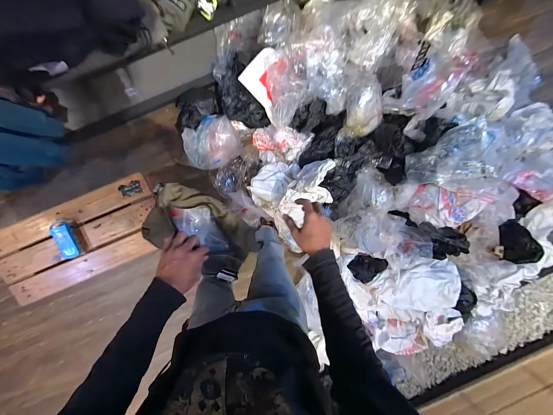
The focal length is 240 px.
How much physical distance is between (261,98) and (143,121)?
0.606 meters

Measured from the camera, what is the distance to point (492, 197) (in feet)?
3.805

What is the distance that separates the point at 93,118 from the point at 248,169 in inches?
29.86

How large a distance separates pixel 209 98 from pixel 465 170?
3.769ft

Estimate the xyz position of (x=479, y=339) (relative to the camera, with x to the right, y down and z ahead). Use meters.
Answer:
(1.121, 0.725, 1.316)

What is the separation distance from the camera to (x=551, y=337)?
141.4 cm

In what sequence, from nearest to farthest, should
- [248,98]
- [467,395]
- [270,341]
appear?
[270,341] → [248,98] → [467,395]

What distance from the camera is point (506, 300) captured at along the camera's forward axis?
4.156 feet

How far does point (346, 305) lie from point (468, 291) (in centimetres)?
121.5

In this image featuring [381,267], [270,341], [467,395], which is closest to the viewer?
[270,341]

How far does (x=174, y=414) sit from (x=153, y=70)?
119.6 cm

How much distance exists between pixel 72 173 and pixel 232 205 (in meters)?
0.763

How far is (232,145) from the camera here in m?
1.182

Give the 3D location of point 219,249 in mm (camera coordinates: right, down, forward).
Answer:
(-129, 94, 536)

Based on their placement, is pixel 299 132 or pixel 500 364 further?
pixel 500 364

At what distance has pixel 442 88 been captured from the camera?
1.003 metres

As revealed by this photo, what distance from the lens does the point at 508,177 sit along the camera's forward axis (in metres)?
1.300

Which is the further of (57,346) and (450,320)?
(57,346)

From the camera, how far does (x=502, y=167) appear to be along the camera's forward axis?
1.277 meters

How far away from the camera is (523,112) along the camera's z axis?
1.322 meters

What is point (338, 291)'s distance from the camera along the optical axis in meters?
0.447

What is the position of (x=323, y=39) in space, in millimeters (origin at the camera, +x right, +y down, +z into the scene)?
(182, -647, 918)

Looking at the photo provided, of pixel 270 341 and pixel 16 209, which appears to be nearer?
pixel 270 341
